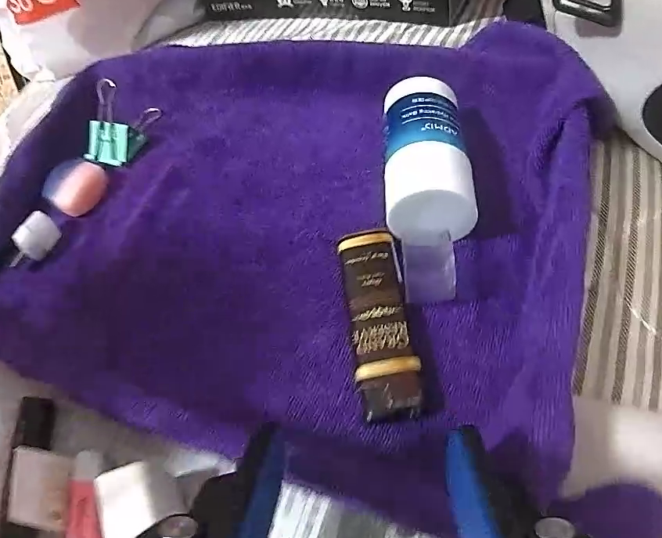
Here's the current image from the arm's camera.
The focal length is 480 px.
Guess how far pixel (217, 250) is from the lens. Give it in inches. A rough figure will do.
Depth: 9 in.
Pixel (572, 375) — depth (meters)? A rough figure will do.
The depth is 0.13 m.
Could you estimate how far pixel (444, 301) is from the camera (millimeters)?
Its depth is about 183 mm.
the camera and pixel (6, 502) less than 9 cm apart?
no
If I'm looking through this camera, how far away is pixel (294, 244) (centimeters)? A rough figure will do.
Its depth is about 21 cm.
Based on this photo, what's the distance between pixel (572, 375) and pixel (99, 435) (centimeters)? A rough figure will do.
About 19 cm.
